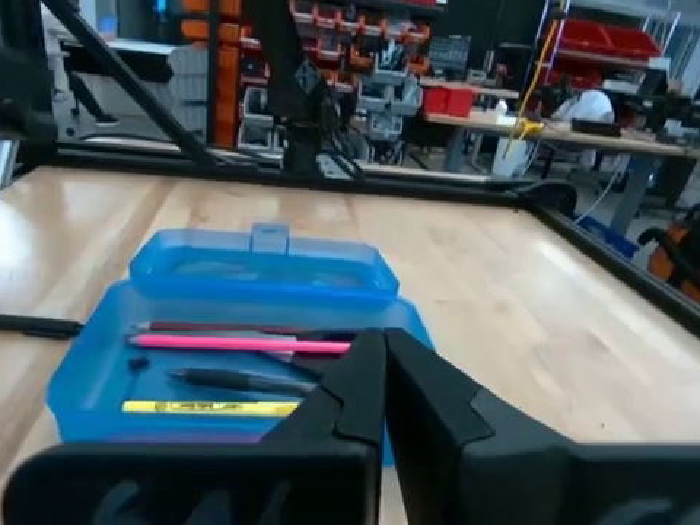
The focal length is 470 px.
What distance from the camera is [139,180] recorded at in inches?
24.59

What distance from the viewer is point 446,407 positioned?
67 millimetres

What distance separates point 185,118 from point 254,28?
2.018 metres

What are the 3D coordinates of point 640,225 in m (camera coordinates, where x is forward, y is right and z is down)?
(3.252, 1.969, -0.251)

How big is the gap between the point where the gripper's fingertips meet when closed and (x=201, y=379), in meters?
0.215

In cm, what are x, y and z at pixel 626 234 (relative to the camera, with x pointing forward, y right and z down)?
(303.1, 174.4, -17.9)

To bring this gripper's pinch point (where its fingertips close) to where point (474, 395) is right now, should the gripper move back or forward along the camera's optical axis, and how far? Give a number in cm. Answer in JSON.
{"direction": "back", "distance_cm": 3.9}

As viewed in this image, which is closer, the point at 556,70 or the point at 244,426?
the point at 244,426

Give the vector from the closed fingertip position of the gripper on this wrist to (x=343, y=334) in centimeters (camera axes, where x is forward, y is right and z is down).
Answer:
(23.9, -1.2, 3.4)

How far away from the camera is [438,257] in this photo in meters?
0.538

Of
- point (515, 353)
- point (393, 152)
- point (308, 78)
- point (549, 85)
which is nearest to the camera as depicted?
point (515, 353)

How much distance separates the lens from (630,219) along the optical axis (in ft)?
9.618

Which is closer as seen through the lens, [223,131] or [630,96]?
[223,131]

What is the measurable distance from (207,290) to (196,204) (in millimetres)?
265

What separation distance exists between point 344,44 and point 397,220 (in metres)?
1.680

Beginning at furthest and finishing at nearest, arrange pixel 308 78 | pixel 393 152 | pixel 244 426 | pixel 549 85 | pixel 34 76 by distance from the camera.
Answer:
pixel 549 85
pixel 393 152
pixel 308 78
pixel 34 76
pixel 244 426

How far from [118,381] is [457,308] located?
288mm

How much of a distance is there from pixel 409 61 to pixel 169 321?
6.543ft

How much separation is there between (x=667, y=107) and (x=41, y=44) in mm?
3598

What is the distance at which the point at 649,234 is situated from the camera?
247.6 centimetres

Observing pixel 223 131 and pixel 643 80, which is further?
pixel 643 80

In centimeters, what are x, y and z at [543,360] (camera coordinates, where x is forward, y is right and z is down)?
(38.1, 15.4, 7.9)

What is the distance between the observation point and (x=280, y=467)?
0.034 m

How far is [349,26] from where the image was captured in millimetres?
1967

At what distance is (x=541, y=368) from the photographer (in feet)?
1.222

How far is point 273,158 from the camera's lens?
733mm

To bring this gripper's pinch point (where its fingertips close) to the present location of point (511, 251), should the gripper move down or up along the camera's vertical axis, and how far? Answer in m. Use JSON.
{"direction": "up", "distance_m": 0.032}
